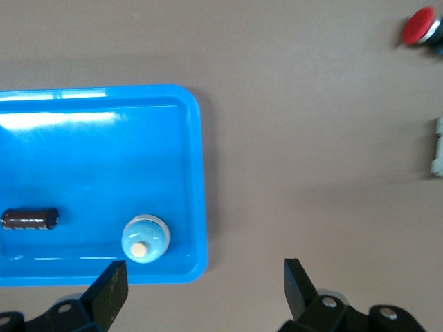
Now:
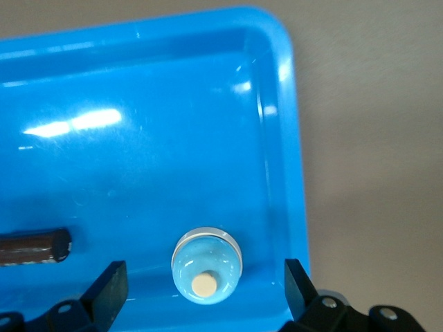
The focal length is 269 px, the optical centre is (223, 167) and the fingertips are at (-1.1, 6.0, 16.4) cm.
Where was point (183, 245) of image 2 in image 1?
[131, 225]
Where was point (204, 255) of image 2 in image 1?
[141, 232]
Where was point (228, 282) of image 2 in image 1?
[155, 249]
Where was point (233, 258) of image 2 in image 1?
[160, 235]
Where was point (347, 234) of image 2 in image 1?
[236, 227]
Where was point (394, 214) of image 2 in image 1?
[268, 216]
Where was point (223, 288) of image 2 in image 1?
[151, 252]
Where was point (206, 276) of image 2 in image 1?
[140, 244]
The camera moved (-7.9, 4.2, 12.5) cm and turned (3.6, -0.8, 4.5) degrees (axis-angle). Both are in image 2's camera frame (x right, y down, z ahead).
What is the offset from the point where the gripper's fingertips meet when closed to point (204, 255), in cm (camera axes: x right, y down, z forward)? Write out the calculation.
Same point in image 1: (141, 232)
Lens distortion: small
Without the rotation = (141, 232) rotated by (-3.6, 0.8, -4.5) degrees = (150, 256)
Shift in x = 150 - 204 = -54 px
Pixels from centre = 150 - 223 = -73 px
Depth = (focal length * move right - pixels from centre * move ahead) / shift = (269 * (-7.9) - (-73) * 12.5) / (-54) = (-2125.1 - (-912.5)) / (-54) = -1212.6 / (-54) = 22.5 cm
Right of the camera = (x - centre x) * depth / focal length = (204 - 223) * 22.5 / 269 = -1.6 cm
Down from the camera = (y - centre y) * depth / focal length = (255 - 167) * 22.5 / 269 = 7.4 cm
Offset = (right, down, depth) - fingertips = (-1.6, 7.4, 22.5) - (-1.1, 6.0, 16.4) = (-0.5, 1.4, 6.1) cm
Between the fingers? no
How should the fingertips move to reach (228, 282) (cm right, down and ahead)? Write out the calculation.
Same point in image 1: (155, 249)
Lens distortion: small
Without the rotation = (155, 249) rotated by (-3.6, 0.8, -4.5) degrees = (165, 273)
Shift in x = 165 - 228 = -63 px
Pixels from centre = 165 - 223 = -58 px
Depth = (focal length * move right - pixels from centre * move ahead) / shift = (269 * (-7.9) - (-58) * 12.5) / (-63) = (-2125.1 - (-725)) / (-63) = -1400.1 / (-63) = 22.2 cm
Right of the camera = (x - centre x) * depth / focal length = (228 - 223) * 22.2 / 269 = 0.4 cm
Down from the camera = (y - centre y) * depth / focal length = (282 - 167) * 22.2 / 269 = 9.5 cm
Offset = (right, down, depth) - fingertips = (0.4, 9.5, 22.2) - (-1.1, 6.0, 16.4) = (1.5, 3.5, 5.8) cm
Between the fingers? no
